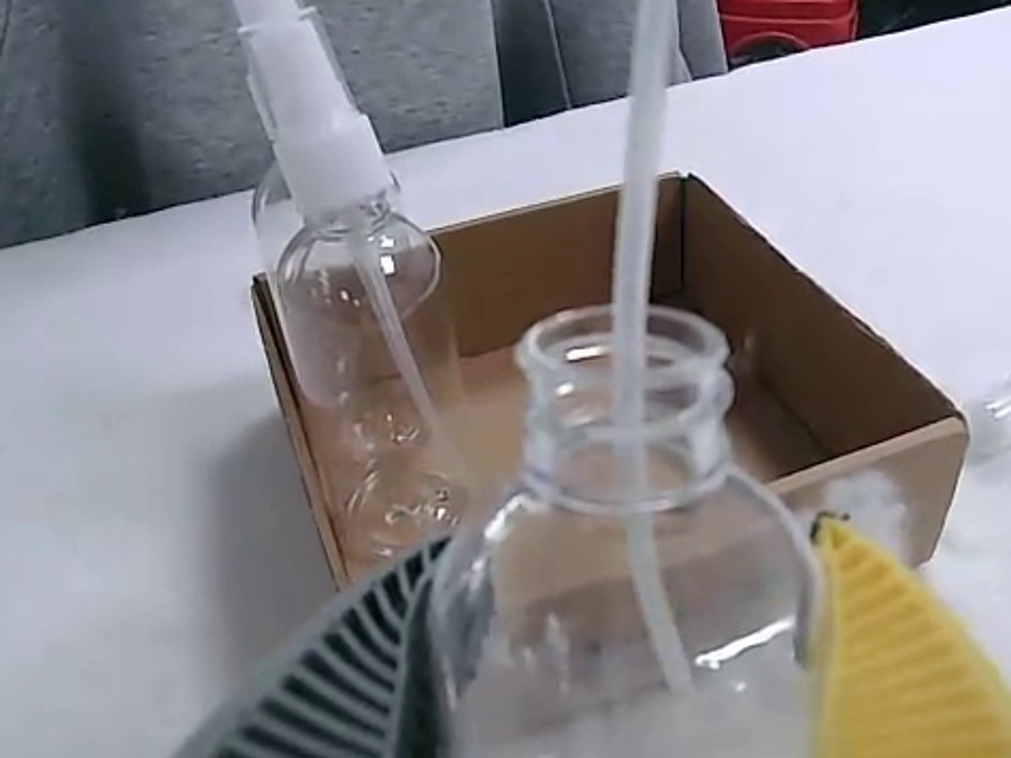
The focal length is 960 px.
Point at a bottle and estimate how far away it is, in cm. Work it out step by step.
Position in the image: (582, 756)
Opposite edges: (435, 585), (816, 585)
Span in the image = 816 − 435 = 381 px
Real span ≈ 5.1 cm
Distance from the camera = focal length × real span ÷ span in the image = 960 × 5.1 ÷ 381 = 12.9 cm
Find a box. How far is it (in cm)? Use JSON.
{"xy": [833, 407], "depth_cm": 28.5}
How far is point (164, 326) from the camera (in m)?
0.370
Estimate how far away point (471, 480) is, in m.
0.298
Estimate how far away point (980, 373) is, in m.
0.330
